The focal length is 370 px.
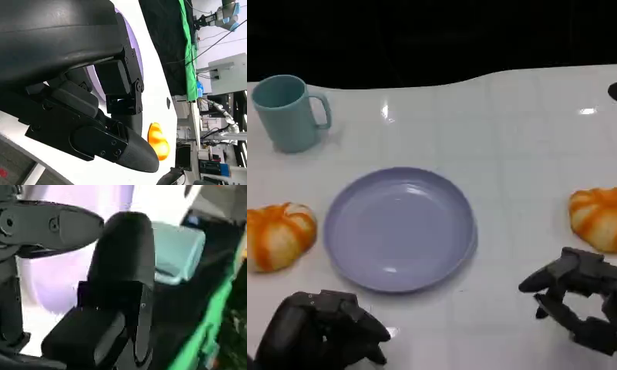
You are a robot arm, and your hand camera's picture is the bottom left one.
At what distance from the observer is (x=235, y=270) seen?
127.8cm

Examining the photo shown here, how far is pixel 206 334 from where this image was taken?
1220 mm

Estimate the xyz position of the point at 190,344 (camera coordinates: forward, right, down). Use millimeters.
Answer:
(1014, 181, 183)

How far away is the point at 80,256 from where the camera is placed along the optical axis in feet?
1.355

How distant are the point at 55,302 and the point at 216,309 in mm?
948

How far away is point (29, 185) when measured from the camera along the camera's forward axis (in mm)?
303

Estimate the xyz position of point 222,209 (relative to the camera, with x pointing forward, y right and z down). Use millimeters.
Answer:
(2426, 624, -430)

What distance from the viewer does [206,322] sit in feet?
3.669

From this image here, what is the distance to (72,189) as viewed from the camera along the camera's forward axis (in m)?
0.366

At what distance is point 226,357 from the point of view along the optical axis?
4.278 m

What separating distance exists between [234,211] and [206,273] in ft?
4.530

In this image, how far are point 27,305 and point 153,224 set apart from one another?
29.9 centimetres

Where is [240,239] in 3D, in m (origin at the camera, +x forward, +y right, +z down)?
(1.259, 0.387, -0.127)

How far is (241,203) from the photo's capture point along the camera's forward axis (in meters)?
2.341

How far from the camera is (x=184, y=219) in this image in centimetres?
128.4
